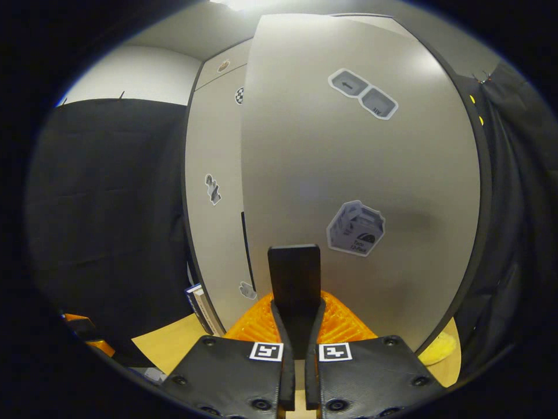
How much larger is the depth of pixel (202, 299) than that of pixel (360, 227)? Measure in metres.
I'd say 0.20 meters.

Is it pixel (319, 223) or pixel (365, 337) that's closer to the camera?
Pixel (365, 337) is closer to the camera.

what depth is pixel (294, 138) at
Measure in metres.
Estimated at 0.13 meters.

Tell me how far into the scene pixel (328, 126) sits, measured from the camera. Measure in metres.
It's about 0.12 meters away.

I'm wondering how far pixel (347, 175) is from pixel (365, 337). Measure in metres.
0.12 meters or so.

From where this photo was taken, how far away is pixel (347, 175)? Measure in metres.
Depth: 0.12 meters.

